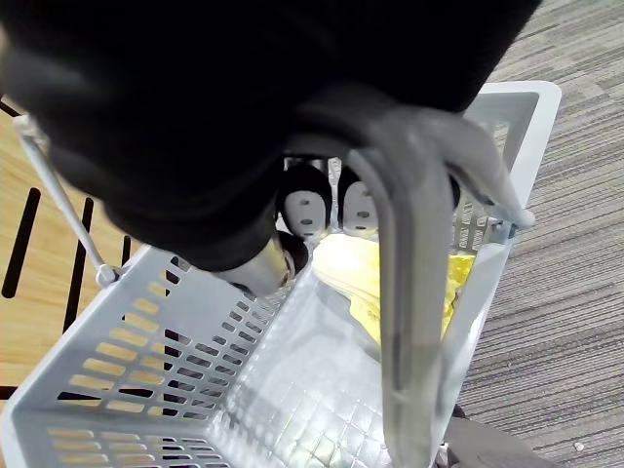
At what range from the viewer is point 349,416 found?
0.960 feet

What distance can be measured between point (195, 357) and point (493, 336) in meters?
0.463

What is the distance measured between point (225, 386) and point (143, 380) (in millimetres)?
99

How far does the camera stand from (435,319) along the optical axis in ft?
0.225

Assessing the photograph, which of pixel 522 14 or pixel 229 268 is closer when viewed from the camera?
pixel 522 14

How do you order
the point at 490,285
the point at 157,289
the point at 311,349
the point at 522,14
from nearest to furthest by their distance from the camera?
the point at 522,14 < the point at 490,285 < the point at 157,289 < the point at 311,349

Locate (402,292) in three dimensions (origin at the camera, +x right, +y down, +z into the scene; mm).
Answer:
(22, 10, 65)

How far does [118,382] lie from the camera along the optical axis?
245 millimetres

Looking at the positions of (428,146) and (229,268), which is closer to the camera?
(428,146)

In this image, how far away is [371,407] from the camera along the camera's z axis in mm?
288

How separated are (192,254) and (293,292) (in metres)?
0.310

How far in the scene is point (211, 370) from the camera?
1.037 feet

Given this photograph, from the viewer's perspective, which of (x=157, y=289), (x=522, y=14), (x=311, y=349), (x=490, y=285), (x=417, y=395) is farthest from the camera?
(x=311, y=349)

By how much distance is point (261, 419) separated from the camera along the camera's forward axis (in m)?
0.320

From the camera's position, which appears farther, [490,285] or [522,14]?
[490,285]

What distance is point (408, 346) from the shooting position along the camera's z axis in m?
0.072

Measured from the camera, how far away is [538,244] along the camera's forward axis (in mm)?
522

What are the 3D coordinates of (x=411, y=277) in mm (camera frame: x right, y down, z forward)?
(23, 7, 62)

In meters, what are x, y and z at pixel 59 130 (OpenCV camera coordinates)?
(-0.039, -0.018, 0.047)

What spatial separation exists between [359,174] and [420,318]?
3.6 cm

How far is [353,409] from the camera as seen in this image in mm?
294

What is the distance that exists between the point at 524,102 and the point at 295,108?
0.206 m

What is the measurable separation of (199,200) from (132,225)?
18mm
